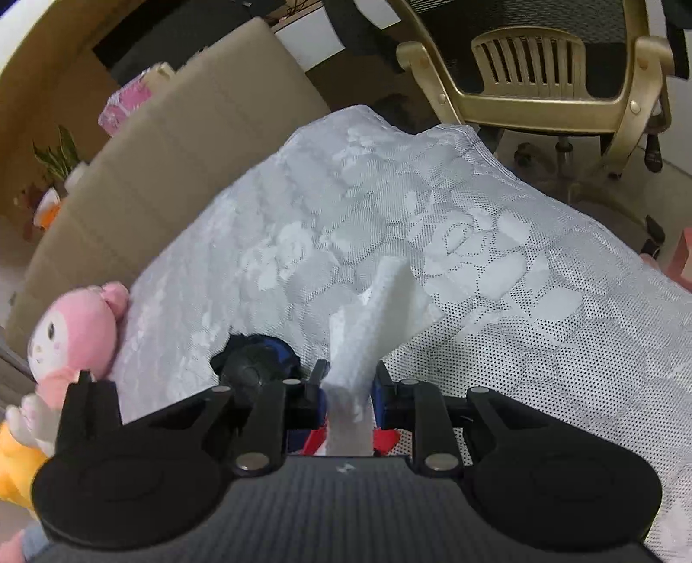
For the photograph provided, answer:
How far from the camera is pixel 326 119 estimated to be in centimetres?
68.5

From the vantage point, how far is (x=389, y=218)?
36.0 cm

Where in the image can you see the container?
[385, 440]

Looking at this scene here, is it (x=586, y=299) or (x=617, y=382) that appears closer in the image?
(x=617, y=382)

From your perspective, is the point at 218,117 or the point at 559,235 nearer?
the point at 559,235

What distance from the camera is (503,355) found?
8.58 inches

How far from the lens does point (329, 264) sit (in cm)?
37.5

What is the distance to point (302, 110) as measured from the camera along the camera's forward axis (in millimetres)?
731

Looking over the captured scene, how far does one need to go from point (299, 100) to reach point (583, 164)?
2.459ft

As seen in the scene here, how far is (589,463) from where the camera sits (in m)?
0.04

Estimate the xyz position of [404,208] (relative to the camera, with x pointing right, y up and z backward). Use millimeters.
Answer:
(65, 97, -356)

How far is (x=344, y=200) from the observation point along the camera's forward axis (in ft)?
1.43

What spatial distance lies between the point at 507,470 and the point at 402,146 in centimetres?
48.3

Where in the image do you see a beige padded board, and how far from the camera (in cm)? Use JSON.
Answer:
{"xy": [173, 165], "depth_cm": 69.4}

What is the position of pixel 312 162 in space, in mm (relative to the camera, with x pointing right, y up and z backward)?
(-66, 248, -573)

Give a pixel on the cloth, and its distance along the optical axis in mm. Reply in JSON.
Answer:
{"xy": [376, 316], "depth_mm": 135}

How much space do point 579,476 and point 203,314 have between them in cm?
51.2

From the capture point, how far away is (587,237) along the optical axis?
23.1cm

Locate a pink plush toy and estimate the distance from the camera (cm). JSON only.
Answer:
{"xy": [74, 329], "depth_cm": 49.9}

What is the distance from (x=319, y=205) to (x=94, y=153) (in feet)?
3.37

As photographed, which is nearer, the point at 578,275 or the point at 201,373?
the point at 578,275
